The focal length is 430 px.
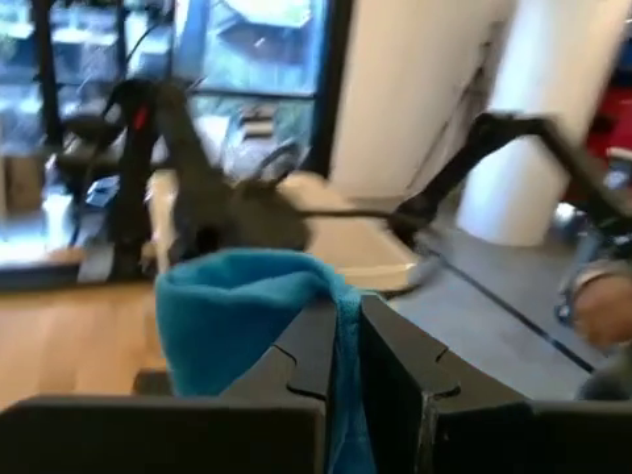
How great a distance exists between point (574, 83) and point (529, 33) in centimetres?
49.7

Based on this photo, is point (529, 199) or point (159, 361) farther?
point (529, 199)

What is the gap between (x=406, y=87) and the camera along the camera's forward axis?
11.323ft

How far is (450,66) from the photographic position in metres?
3.502

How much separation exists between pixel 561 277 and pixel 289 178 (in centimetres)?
325.2

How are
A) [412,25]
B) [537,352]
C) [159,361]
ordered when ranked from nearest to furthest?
[159,361] < [537,352] < [412,25]

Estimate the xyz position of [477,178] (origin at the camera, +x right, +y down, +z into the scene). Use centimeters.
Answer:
(142.8, -52.0, 385.9)

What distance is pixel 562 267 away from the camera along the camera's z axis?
139.69 inches

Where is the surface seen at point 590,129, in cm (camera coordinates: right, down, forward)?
(240.2, -94.1, 383.1)

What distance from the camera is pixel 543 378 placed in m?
2.218

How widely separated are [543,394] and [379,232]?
197.0 cm

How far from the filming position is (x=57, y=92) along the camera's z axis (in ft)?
3.327

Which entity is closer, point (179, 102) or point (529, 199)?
point (179, 102)

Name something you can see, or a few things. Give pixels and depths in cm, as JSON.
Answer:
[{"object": "blue garment", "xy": [312, 296], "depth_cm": 10.3}]

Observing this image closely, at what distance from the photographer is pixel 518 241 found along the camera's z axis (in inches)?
152.13

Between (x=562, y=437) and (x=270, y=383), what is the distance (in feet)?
0.125

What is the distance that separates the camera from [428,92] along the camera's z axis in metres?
3.546

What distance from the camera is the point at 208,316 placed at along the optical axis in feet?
0.350
